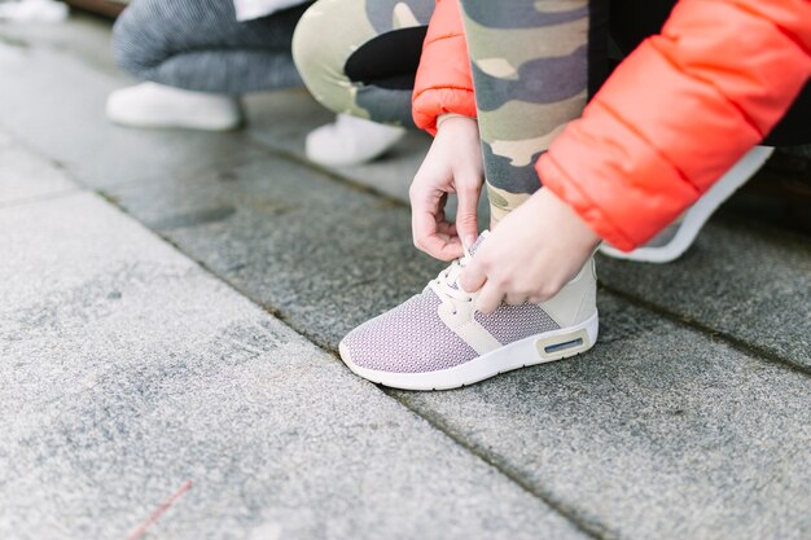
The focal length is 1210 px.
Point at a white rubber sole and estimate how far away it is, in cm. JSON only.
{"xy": [491, 360], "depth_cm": 117.0}
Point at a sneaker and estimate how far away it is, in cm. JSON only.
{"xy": [469, 333], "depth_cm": 116.6}
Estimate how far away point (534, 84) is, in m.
1.04
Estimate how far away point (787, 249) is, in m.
1.46
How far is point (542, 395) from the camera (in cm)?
114.9
